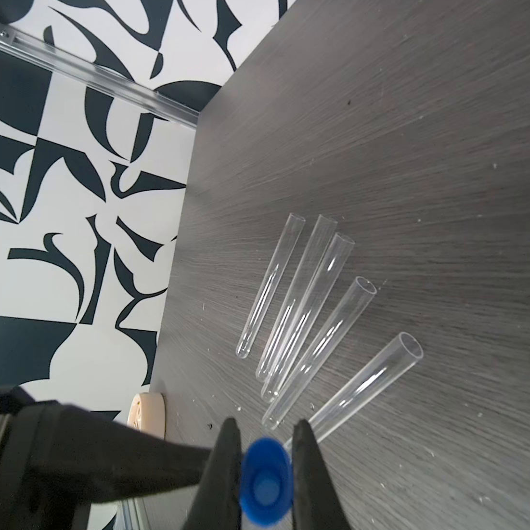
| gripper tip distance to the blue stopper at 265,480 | 1.3 cm. |
